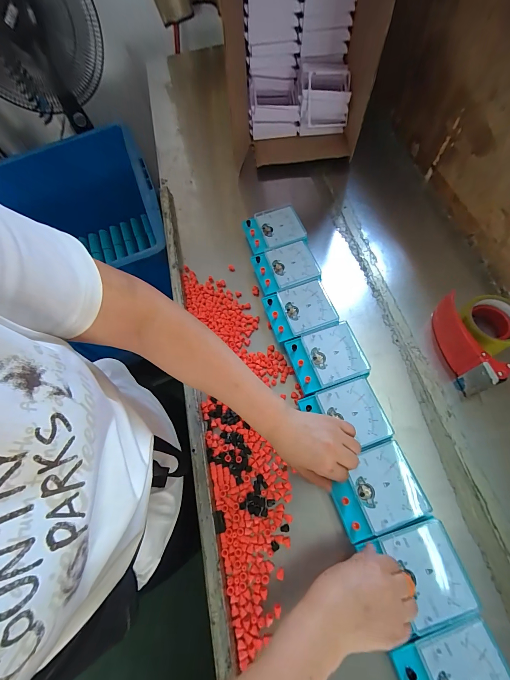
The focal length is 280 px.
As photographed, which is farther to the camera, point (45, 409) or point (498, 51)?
point (498, 51)

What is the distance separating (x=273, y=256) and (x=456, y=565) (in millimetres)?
548

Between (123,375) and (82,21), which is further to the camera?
(82,21)

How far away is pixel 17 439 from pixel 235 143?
3.123 feet

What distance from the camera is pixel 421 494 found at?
0.358m

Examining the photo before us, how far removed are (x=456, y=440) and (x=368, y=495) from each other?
17.5 centimetres

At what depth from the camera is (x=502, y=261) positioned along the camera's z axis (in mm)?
503

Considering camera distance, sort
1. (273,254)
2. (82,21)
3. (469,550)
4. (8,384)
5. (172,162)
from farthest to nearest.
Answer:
(82,21) > (172,162) > (273,254) > (469,550) > (8,384)

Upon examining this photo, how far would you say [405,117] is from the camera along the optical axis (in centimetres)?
72.7

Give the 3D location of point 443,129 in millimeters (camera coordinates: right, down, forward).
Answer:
(380, -416, 575)

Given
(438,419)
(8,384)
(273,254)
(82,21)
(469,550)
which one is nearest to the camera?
(8,384)

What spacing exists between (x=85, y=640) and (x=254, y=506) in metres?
0.250

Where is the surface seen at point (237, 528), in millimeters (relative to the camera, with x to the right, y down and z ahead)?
(-22, 271, 392)

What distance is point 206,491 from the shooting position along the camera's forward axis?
0.410m

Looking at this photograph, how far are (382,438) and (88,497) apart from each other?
362 mm

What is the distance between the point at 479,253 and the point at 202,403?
60.2 cm

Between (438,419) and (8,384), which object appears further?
(438,419)

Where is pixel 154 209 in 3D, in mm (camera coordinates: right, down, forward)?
(-238, -311, 724)

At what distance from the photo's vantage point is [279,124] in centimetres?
78.1

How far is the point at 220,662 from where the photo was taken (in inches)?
12.63

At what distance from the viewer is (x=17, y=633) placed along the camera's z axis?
0.160 metres

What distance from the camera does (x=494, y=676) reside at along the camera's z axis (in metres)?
0.273

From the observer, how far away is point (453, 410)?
440 millimetres
